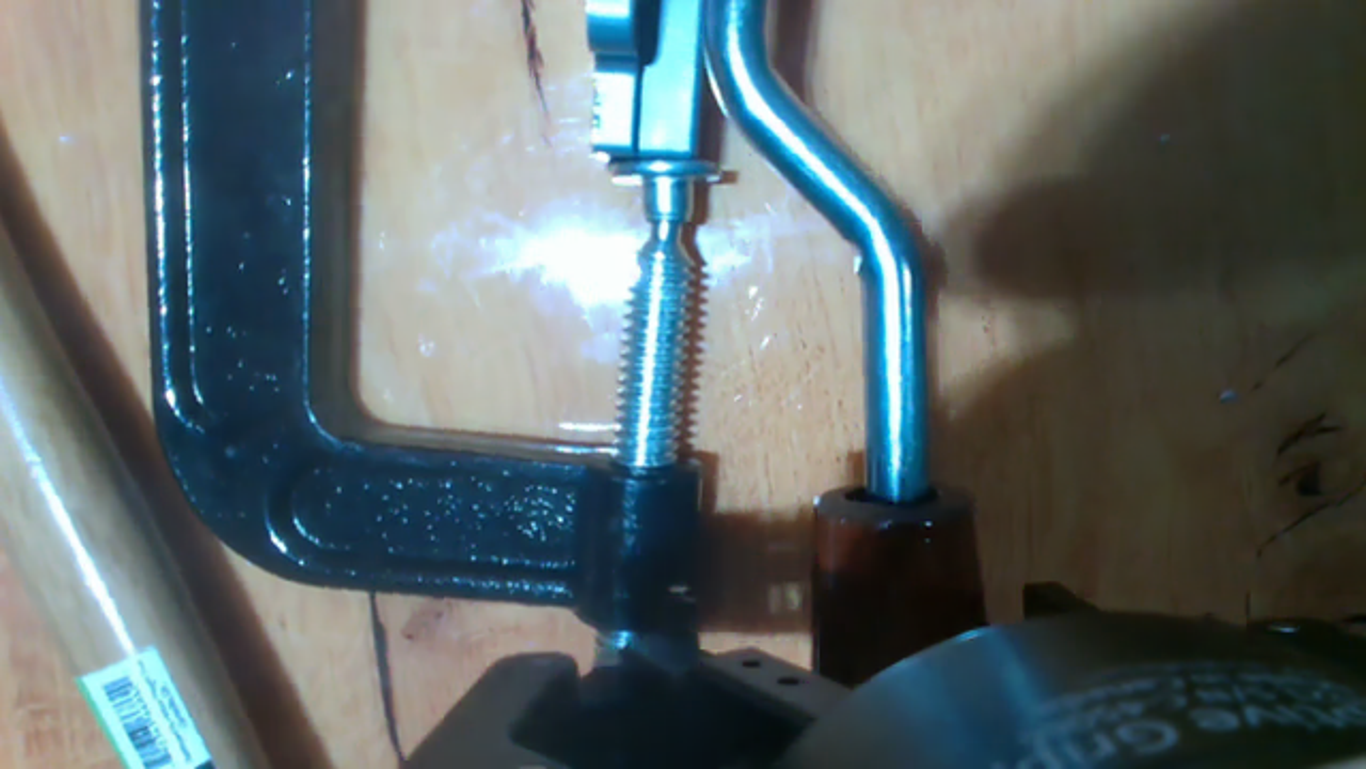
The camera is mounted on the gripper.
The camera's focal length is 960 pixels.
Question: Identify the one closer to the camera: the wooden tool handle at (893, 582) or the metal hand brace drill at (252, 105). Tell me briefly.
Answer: I'd say the wooden tool handle.

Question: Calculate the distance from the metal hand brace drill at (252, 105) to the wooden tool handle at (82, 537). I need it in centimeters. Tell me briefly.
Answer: ~10.7 cm

